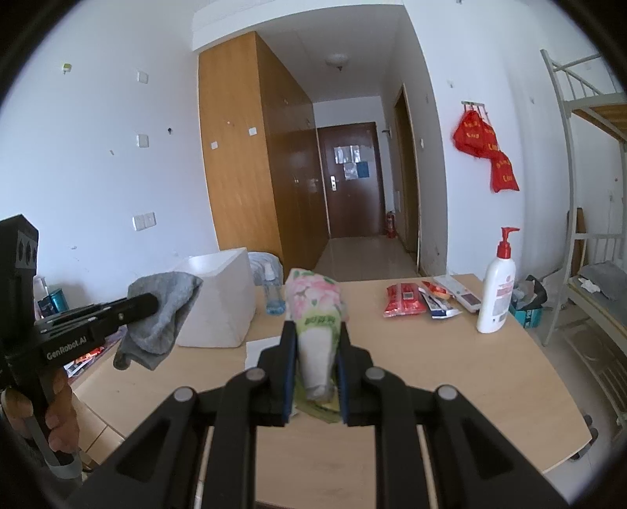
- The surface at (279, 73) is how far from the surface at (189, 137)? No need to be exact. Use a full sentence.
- The surface at (189, 137) and the surface at (279, 73) sit about 121 centimeters from each other.
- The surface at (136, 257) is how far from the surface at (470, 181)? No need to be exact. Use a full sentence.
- The surface at (470, 181) and the surface at (136, 257) sit about 219 centimeters from each other.
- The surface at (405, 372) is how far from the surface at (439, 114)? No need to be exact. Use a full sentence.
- The surface at (439, 114) and the surface at (405, 372) sit about 165 centimeters from each other.
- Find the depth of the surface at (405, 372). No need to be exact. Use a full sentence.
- The surface at (405, 372) appears at a camera distance of 33 centimeters.
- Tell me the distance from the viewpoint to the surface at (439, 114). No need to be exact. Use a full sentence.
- In this image, the depth of the surface at (439, 114) is roughly 122 centimeters.
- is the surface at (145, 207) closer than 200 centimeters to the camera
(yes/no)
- yes
